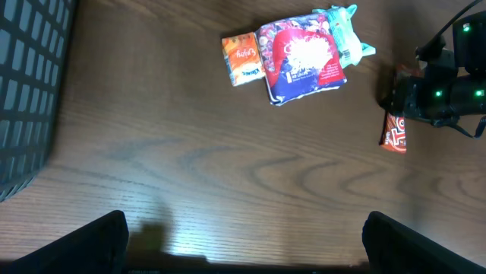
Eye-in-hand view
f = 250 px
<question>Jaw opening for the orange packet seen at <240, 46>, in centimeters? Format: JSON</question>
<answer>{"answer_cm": 5.4}</answer>
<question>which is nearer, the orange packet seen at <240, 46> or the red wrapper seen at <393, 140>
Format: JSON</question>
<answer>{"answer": "orange packet"}</answer>
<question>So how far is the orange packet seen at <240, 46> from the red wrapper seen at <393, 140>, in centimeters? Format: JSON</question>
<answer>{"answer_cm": 35.4}</answer>
